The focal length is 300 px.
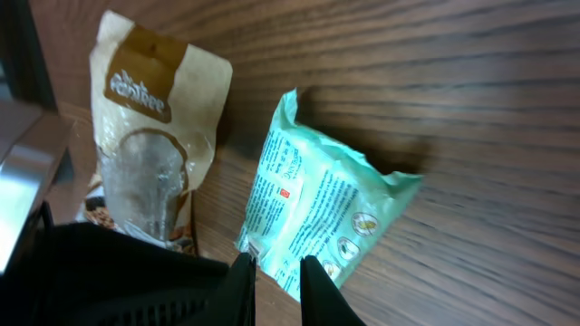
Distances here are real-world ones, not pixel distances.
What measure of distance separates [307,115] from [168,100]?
111mm

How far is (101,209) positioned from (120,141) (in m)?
0.111

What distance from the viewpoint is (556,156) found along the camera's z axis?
4.18 inches

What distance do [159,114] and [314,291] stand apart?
19.7 cm

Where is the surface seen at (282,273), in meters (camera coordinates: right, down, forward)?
(-0.003, 0.067, 0.176)

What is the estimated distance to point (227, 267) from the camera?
0.156 metres

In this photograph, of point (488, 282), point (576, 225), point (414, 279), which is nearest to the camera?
point (576, 225)

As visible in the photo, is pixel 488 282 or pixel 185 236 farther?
pixel 185 236

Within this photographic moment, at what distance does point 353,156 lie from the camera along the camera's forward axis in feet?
0.424

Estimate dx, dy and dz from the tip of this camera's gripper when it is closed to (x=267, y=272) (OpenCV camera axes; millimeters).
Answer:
(-12, 34, 88)

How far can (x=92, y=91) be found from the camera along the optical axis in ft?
0.807

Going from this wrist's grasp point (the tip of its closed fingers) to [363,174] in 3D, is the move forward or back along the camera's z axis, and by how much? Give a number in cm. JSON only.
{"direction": "forward", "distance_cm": 3.1}

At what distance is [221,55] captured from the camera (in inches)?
7.54

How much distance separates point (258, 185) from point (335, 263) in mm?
58

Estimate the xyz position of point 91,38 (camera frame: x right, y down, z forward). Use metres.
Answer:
(-0.197, -0.124, 0.292)

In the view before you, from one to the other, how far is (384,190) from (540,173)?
0.057 metres

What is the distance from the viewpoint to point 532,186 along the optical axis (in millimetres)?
113

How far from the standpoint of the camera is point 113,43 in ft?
0.764

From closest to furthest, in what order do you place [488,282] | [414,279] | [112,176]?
[488,282] < [414,279] < [112,176]

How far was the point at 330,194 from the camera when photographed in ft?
0.447

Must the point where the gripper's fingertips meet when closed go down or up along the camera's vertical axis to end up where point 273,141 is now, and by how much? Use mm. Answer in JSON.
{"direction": "up", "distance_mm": 45}

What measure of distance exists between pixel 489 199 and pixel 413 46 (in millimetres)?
72

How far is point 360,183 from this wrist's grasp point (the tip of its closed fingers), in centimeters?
5.1

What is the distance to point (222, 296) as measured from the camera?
0.066m

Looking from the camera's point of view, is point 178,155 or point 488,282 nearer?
point 488,282

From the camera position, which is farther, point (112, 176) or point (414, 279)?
point (112, 176)

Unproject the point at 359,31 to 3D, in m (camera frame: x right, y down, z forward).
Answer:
(0.033, -0.060, 0.135)
